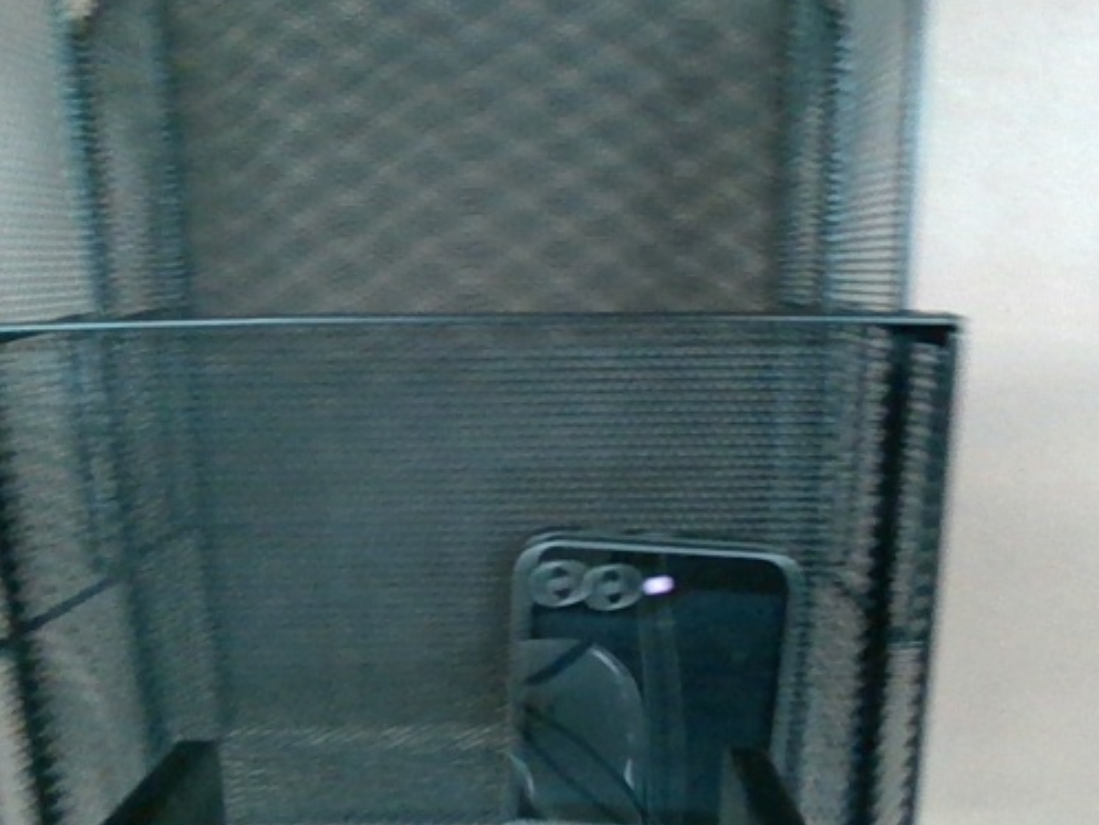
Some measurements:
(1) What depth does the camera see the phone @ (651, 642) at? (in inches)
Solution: roughly 9.0 in
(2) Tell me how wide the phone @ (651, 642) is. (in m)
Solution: roughly 0.073 m
